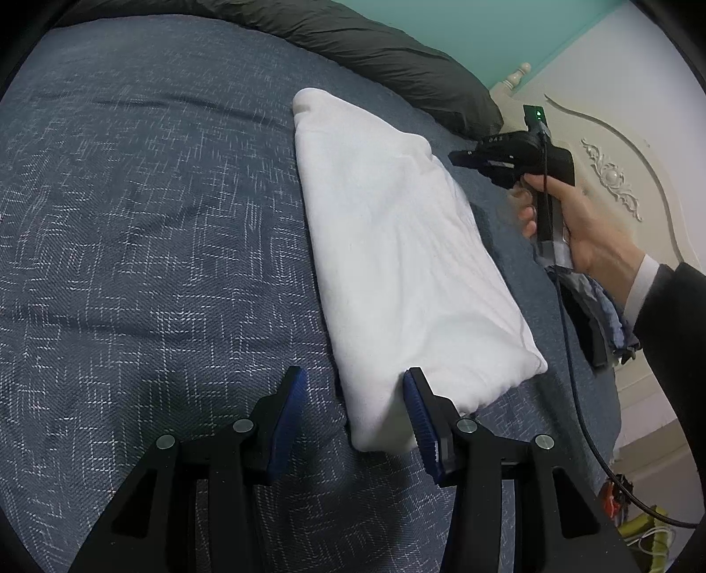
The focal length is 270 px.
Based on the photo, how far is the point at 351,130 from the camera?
0.233 m

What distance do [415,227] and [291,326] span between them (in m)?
0.127

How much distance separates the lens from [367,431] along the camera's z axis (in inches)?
4.46

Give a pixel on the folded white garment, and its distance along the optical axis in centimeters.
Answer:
(410, 265), 17.7 centimeters

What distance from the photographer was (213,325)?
109mm

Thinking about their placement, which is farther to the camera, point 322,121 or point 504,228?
point 504,228

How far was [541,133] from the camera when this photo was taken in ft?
0.677

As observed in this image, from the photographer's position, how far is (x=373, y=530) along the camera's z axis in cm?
9.4

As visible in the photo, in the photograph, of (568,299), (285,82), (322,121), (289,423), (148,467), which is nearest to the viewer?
(148,467)

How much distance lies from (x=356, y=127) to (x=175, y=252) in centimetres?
21.2

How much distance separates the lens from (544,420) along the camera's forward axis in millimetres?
225

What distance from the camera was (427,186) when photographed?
0.820 ft

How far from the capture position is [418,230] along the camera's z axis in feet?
0.675

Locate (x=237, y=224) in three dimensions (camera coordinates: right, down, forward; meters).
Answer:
(-0.063, -0.034, 0.138)

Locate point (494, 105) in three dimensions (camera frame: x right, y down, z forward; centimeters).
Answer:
(54.7, -72.2, 79.3)

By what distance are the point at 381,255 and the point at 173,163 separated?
144 millimetres

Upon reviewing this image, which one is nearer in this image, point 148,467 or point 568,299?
point 148,467

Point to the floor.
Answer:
(665, 474)

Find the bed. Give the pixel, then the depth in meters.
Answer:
(145, 247), 0.099 meters
